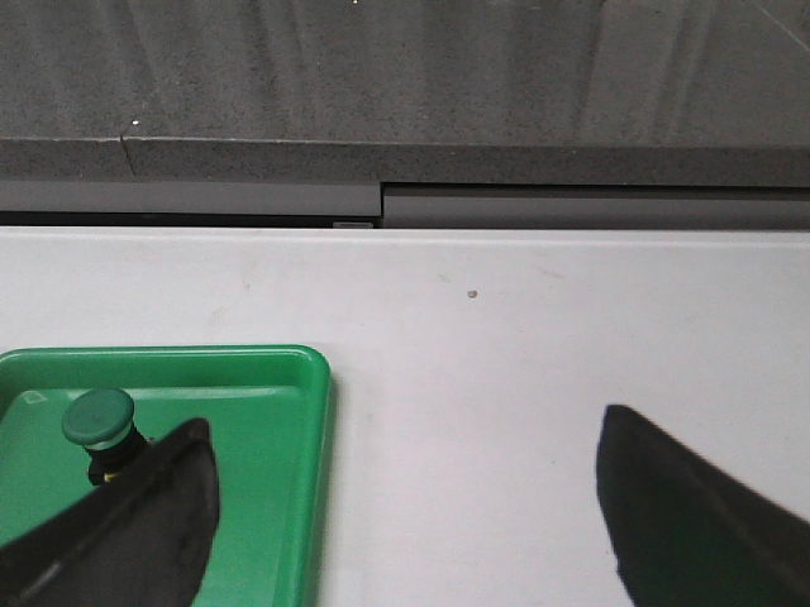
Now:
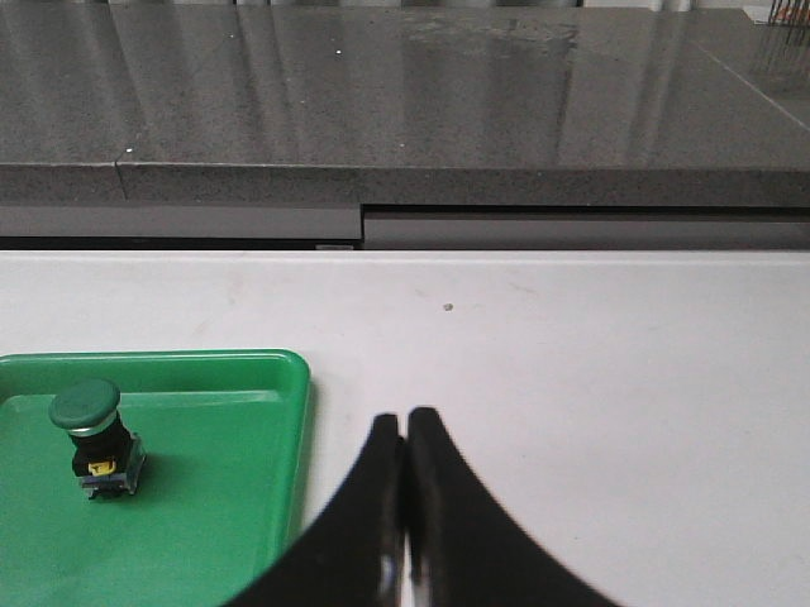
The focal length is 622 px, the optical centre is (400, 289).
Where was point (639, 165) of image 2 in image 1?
[682, 141]
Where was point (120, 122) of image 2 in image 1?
[125, 87]
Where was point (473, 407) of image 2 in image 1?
[500, 408]
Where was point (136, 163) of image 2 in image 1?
[142, 138]
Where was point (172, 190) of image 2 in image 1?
[182, 166]
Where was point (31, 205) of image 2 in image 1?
[35, 179]
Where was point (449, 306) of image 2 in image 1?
[474, 293]
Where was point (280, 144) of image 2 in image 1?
[295, 115]
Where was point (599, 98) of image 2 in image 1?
[637, 59]
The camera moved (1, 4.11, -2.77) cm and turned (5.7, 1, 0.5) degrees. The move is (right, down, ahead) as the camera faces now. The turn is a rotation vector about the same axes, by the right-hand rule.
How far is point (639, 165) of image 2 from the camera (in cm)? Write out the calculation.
Same point in image 1: (682, 141)
Lens distortion: small
With the camera's turn undone = (682, 141) rotated by (-5.7, -1, -0.5) degrees = (663, 204)
Shift in y = 204 - 165 = 39 px
Pixels from centre = 204 - 289 = -85 px
Depth = (focal length * move down - pixels from centre * move ahead) / shift = (622 * 4.11 - (-85) * (-2.77)) / 39 = (2556.42 - 235.45) / 39 = 2320.97 / 39 = 59.5 cm
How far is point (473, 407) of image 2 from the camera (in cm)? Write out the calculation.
Same point in image 1: (500, 408)
Lens distortion: small
With the camera's turn undone = (500, 408) rotated by (-5.7, -1, -0.5) degrees = (493, 472)
Shift in y = 472 - 407 = 65 px
Pixels from centre = 472 - 289 = 183 px
Depth = (focal length * move down - pixels from centre * move ahead) / shift = (622 * 4.11 - 183 * (-2.77)) / 65 = (2556.42 - (-506.91)) / 65 = 3063.33 / 65 = 47.1 cm
